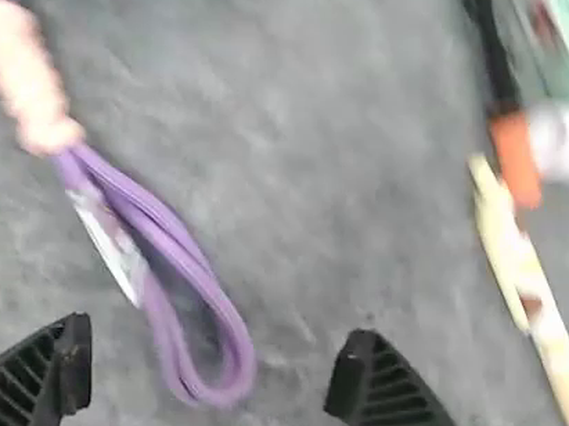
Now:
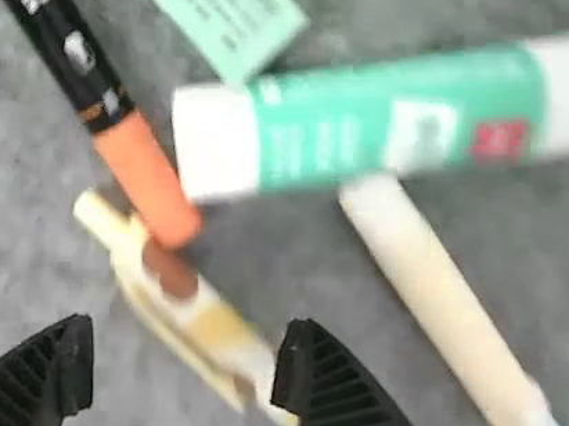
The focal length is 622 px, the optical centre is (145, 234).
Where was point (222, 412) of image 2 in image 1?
[506, 336]
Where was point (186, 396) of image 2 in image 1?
[488, 320]
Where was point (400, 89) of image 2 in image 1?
out of view
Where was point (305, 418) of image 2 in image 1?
on the gripper
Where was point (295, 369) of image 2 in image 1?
on the gripper
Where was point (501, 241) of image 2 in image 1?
out of view
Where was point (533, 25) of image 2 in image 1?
out of view
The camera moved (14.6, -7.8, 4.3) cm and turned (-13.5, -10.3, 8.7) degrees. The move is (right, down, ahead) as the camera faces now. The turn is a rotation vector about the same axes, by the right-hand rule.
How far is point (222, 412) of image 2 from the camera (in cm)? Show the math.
In image 1: (506, 336)
Lens distortion: small
With the camera's turn undone = (506, 336) rotated by (13.5, 10.3, -8.7) degrees = (676, 120)
Parallax in x = 676 − 222 = 454 px
Pixels from centre = 676 − 145 = 531 px
Depth = (focal length × move right − pixels from centre × move ahead) ÷ parallax = (622 × 14.6 − 531 × 4.3) ÷ 454 = (9081.2 − 2283.3) ÷ 454 = 6797.9 ÷ 454 = 15.0 cm
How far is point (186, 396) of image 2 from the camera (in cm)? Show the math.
In image 1: (488, 320)
Lens distortion: small
With the camera's turn undone = (488, 320) rotated by (13.5, 10.3, -8.7) degrees = (653, 105)
Parallax in x = 653 − 186 = 467 px
Pixels from centre = 653 − 145 = 508 px
Depth = (focal length × move right − pixels from centre × move ahead) ÷ parallax = (622 × 14.6 − 508 × 4.3) ÷ 467 = (9081.2 − 2184.4) ÷ 467 = 6896.8 ÷ 467 = 14.8 cm
